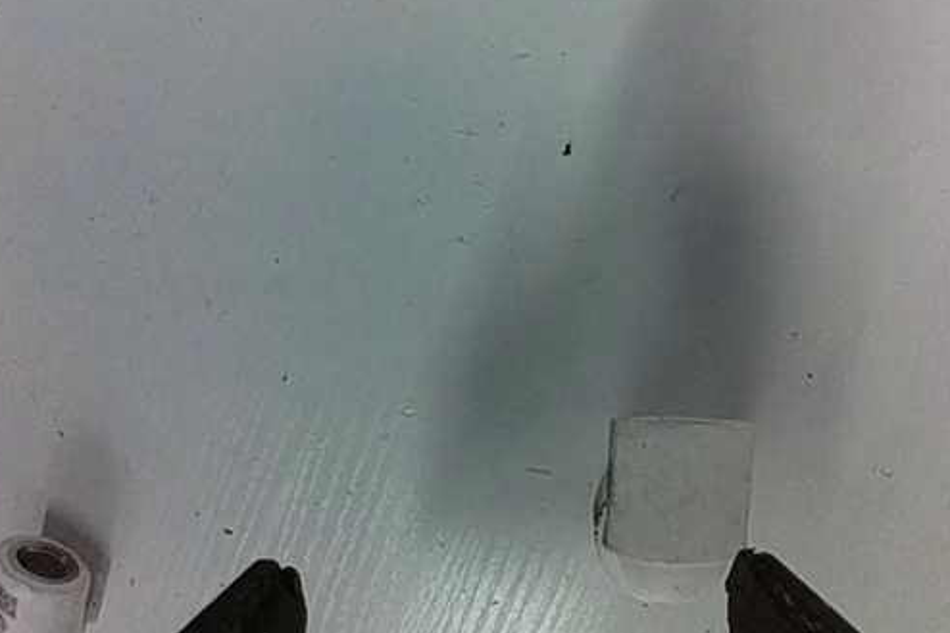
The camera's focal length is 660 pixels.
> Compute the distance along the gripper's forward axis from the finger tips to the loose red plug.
Not in the image.
